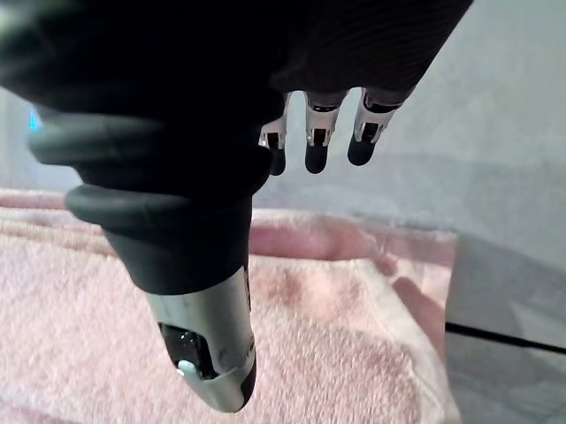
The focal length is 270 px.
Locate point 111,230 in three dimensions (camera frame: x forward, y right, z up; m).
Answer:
(0.055, -0.033, -0.002)

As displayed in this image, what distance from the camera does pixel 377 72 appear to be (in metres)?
0.071

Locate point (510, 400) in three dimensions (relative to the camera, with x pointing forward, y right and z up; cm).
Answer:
(24.4, 21.9, -16.7)

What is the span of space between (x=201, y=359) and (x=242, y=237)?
3.5 cm

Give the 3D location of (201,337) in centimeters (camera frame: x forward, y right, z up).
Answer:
(6.7, -1.9, -2.9)

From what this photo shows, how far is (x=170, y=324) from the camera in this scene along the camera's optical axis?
0.066m

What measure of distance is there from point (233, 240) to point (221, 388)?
0.150ft

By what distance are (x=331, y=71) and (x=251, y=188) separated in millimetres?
36

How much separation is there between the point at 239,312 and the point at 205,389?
0.084 ft

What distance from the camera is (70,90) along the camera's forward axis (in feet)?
0.132

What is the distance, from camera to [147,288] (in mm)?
62

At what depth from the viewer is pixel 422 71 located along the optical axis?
74 millimetres

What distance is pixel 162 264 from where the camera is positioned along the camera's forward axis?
5.8cm

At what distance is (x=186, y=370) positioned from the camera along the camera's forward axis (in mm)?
72

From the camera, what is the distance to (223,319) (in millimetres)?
67

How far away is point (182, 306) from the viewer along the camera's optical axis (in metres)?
0.063

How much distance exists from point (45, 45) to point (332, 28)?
4.7cm

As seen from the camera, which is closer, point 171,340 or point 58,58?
point 58,58

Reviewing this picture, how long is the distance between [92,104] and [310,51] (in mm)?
43
